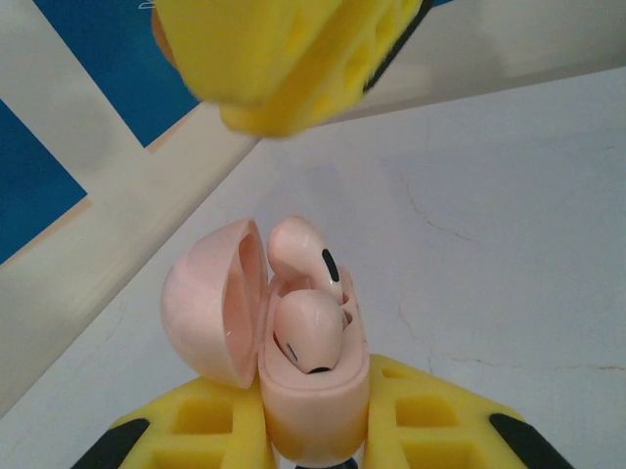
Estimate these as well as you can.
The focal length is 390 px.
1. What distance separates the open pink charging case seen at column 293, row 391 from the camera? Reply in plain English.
Estimated at 65 mm.
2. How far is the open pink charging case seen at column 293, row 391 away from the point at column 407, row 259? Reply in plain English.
It's about 332 mm.
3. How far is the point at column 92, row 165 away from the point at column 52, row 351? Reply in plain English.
~273 mm
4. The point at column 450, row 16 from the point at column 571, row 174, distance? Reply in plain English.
They're about 341 mm apart.
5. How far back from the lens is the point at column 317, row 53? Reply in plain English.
About 75 mm.
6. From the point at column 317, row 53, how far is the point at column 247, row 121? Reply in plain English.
My estimate is 19 mm.
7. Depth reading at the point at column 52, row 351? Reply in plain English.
Somewhere near 528 mm.
